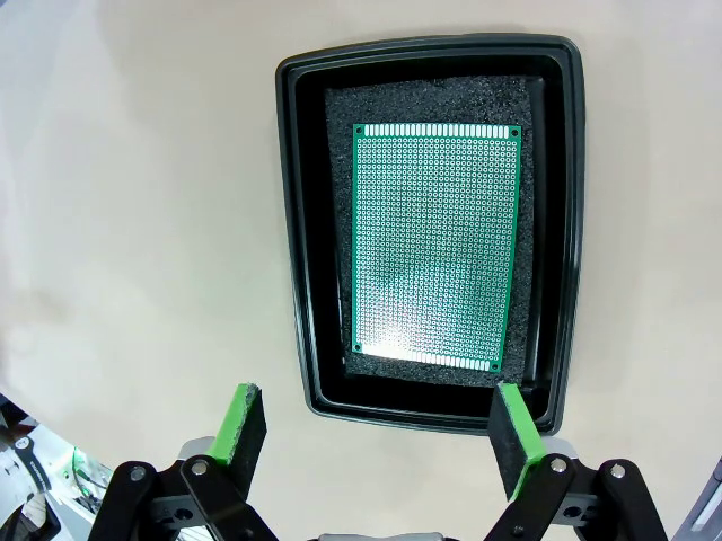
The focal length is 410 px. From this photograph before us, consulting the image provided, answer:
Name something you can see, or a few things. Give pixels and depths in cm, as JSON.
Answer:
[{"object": "PCB", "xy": [437, 242], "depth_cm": 19.3}]

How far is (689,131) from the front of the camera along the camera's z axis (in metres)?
0.146

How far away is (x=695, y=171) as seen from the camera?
0.151 meters

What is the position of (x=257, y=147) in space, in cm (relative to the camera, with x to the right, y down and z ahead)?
(-6.1, -7.7, 22.2)

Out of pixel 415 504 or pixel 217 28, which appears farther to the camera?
pixel 415 504

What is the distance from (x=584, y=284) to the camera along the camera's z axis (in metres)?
0.187

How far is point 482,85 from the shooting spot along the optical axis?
0.168 m

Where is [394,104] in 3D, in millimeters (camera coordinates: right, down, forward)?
(15, -85, 183)

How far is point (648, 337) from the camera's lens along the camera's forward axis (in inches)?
7.12

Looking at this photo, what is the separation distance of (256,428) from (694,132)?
236 mm

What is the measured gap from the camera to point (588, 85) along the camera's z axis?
160 mm

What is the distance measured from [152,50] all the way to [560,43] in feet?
0.838

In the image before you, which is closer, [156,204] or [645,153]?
[645,153]

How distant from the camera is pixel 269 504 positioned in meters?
0.304

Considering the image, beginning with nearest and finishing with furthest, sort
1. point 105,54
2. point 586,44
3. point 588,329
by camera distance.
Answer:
point 586,44
point 588,329
point 105,54

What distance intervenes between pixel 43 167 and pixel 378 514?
43.0 cm

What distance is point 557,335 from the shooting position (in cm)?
17.6

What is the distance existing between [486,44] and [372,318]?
144 mm
